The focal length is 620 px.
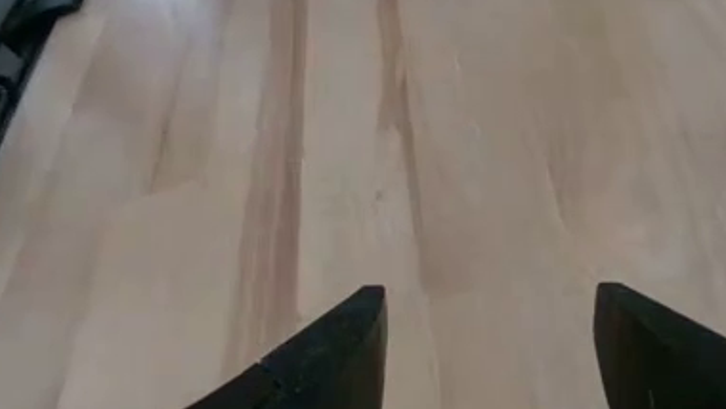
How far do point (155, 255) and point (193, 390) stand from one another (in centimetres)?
6.6

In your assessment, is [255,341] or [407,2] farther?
[407,2]

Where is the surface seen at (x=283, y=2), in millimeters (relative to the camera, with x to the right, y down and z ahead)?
(-40, -104, 327)

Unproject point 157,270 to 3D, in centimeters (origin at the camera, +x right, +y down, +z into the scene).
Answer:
(-7.8, 2.5, 24.9)

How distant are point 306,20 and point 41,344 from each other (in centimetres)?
18.3

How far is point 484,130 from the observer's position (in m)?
0.223

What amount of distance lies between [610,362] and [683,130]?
0.125 m

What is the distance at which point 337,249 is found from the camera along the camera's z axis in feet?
0.720

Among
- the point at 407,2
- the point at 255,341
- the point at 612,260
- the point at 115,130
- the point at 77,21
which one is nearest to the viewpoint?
the point at 612,260

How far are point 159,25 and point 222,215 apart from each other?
16.4 centimetres

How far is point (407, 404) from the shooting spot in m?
0.176

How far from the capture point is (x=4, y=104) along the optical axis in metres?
0.381

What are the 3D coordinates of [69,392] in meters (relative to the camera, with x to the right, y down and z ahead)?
(-0.103, 0.066, 0.231)

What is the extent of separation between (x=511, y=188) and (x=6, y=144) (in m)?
0.282

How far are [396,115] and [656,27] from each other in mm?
103

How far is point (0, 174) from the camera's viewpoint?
33.6 cm

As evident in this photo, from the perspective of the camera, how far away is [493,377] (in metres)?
0.170

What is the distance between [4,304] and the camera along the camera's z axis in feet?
0.900

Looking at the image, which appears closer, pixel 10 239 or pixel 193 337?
pixel 193 337

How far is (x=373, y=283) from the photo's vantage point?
8.08 inches

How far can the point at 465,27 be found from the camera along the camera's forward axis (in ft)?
0.855

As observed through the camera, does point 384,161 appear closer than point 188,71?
Yes

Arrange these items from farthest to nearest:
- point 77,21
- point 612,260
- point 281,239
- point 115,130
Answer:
point 77,21
point 115,130
point 281,239
point 612,260
